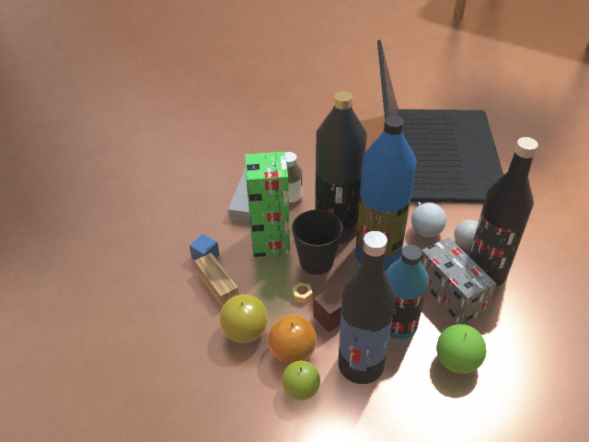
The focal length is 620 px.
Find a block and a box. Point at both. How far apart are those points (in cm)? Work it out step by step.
Block: at (215, 278), depth: about 110.8 cm
Box: at (456, 281), depth: about 104.2 cm
Offset in the image plane: about 41.3 cm
Depth offset = 110.8 - 104.2 = 6.6 cm
Distance = sqrt(offset in the image plane^2 + depth offset^2) = sqrt(41.3^2 + 6.6^2) = 41.8 cm
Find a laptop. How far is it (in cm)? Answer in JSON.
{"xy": [445, 148], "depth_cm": 139.0}
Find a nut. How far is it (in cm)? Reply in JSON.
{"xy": [302, 288], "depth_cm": 112.4}
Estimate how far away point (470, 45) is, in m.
1.725
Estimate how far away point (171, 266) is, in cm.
117.6
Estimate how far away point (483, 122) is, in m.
1.457
